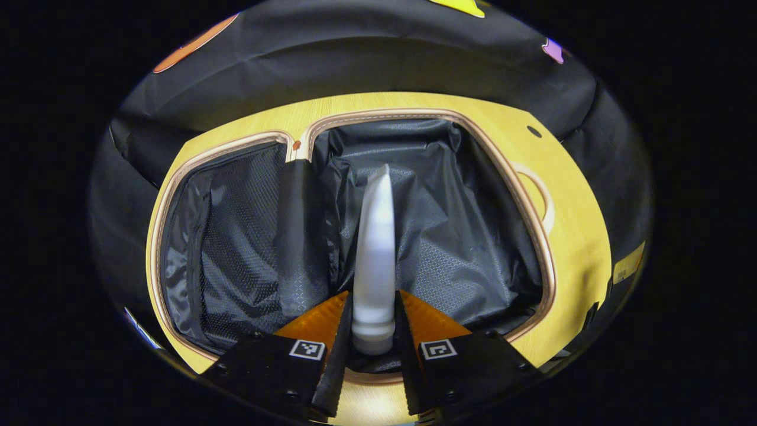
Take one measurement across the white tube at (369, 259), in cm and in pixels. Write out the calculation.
Actual span ≈ 3.0 cm
Edges: (355, 259), (395, 260)
Span in pixels = √((395 - 355)² + (260 - 259)²) = 40 px
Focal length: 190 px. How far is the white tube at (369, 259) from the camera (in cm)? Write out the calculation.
Depth = focal length × actual span / span in pixels = 190 × 3.0 / 40 = 14.2 cm
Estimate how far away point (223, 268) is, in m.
0.144
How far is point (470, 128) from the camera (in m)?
0.203
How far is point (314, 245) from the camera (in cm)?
15.0
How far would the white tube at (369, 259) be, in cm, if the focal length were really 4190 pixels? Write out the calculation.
Depth = focal length × actual span / span in pixels = 4190 × 3.0 / 40 = 314.2 cm
